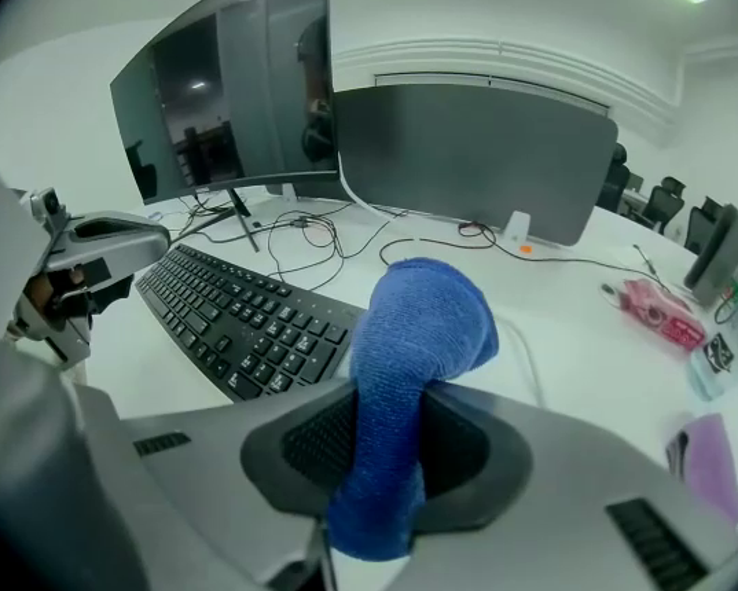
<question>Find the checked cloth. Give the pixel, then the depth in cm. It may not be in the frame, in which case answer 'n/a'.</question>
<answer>n/a</answer>
<question>Find any cloth and give the pixel. It may not be in the frame, in which case answer 'n/a'.</question>
<answer>x=408, y=351</answer>
<question>Tell me how far into the scene the keyboard sits, measured from the camera. (in cm)
It may not be in the frame, in which case answer 'n/a'.</question>
<answer>20.5cm</answer>
